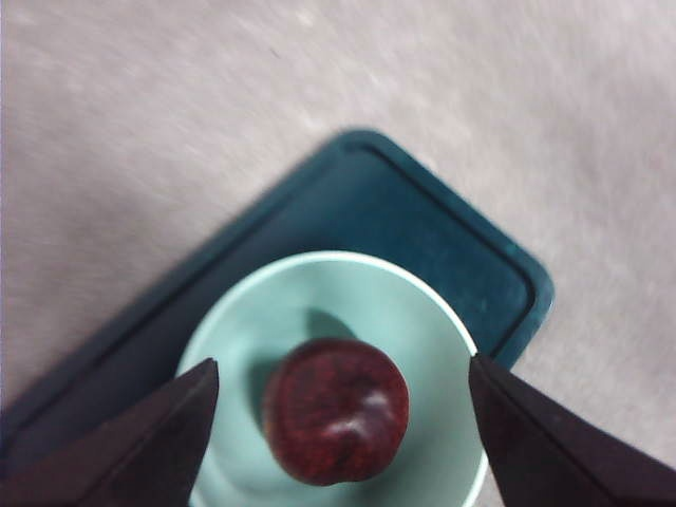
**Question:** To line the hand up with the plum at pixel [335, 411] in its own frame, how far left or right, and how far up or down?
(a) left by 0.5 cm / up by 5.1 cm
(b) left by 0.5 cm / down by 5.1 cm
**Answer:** b

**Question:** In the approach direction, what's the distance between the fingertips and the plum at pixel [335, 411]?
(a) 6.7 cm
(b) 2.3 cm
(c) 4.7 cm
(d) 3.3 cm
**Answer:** c

